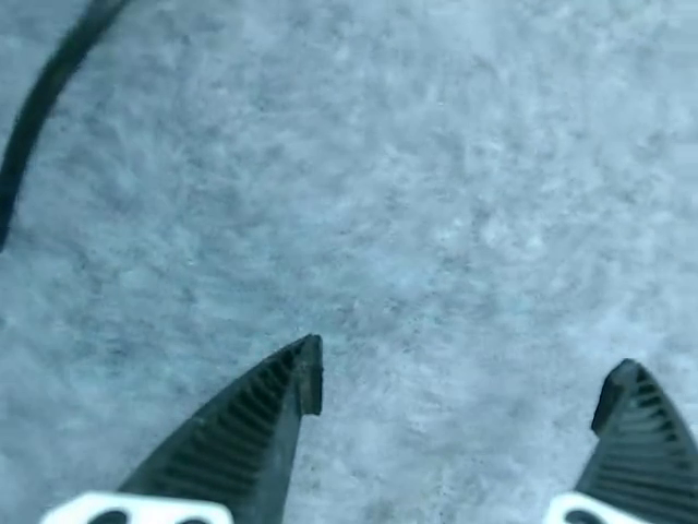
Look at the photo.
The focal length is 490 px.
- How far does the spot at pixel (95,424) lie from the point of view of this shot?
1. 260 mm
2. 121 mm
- 2
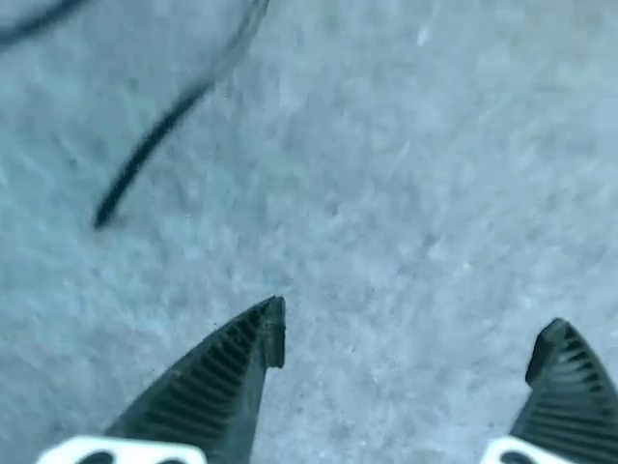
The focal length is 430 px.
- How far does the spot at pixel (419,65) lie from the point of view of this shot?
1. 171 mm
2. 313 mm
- 1
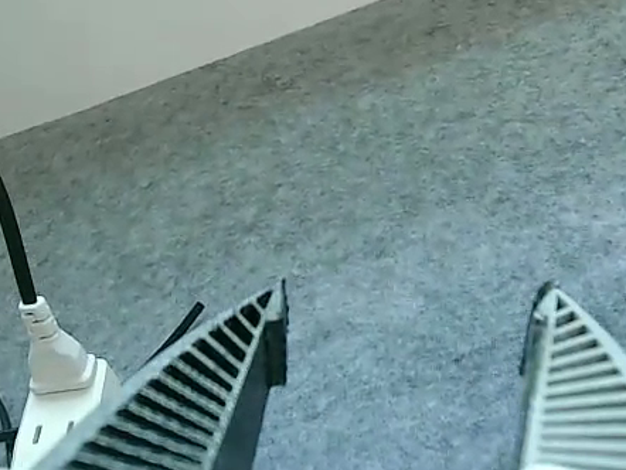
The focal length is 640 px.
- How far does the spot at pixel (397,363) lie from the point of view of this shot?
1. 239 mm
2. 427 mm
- 1
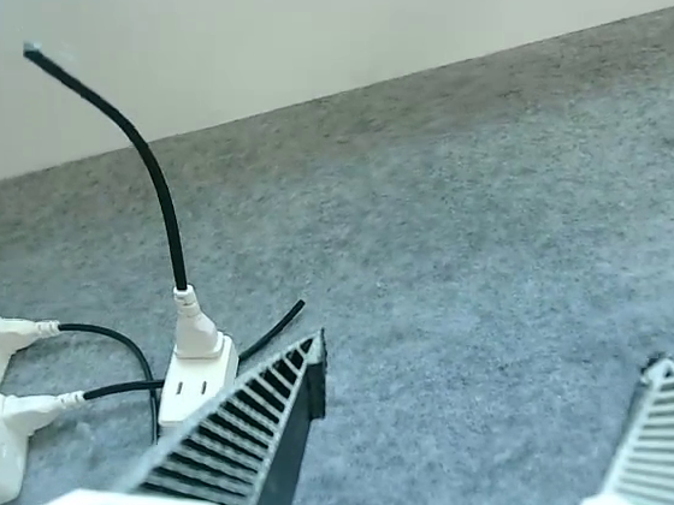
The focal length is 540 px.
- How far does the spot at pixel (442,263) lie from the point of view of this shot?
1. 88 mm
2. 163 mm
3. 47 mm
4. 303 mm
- 4
